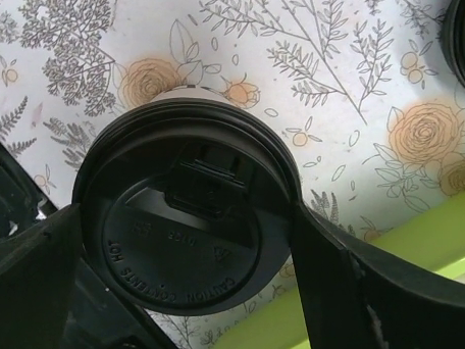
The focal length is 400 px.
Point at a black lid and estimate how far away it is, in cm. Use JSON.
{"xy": [187, 185], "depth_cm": 13.2}
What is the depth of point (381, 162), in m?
0.256
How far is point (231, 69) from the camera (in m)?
0.243
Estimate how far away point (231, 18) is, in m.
0.232
